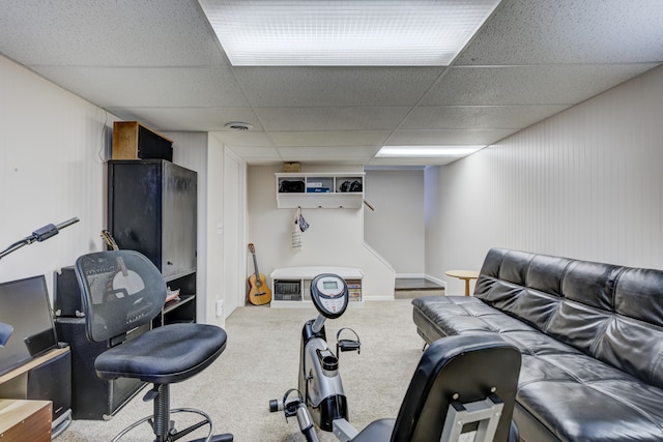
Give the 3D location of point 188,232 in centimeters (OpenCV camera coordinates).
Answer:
(-136, 11, 279)

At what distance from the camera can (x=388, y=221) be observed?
600 centimetres

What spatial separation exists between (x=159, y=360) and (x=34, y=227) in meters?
1.41

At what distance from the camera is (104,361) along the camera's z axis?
1163 mm

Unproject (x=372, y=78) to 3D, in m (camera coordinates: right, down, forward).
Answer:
(0.26, -0.92, 1.90)

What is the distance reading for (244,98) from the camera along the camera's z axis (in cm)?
221

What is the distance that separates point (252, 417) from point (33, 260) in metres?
1.66

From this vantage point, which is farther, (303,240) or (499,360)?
(303,240)

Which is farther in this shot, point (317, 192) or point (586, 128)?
point (317, 192)

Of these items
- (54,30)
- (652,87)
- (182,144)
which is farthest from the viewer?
(182,144)

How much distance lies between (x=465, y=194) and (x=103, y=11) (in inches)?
163

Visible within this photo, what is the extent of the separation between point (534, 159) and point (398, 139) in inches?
52.1

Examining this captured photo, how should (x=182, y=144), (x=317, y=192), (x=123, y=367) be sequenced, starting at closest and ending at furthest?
(x=123, y=367)
(x=182, y=144)
(x=317, y=192)

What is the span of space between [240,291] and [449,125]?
11.7 ft

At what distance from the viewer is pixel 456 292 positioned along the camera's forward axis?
4.25 m

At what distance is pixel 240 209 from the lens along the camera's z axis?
15.0 feet

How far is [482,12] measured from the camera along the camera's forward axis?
1.33 meters

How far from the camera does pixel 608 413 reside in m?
1.15

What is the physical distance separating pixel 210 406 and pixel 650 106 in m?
3.40

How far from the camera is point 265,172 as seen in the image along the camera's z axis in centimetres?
486

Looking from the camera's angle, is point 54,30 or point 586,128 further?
point 586,128

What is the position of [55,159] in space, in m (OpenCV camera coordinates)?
(-1.84, -0.41, 1.96)

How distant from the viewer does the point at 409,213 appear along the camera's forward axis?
5.98 meters
